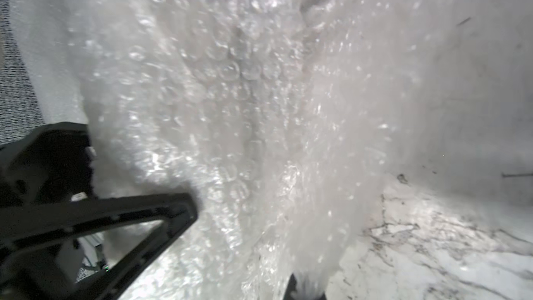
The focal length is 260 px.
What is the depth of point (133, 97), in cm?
11.1
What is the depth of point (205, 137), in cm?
12.4
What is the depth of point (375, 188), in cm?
13.1
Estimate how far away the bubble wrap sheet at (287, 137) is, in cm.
12.1
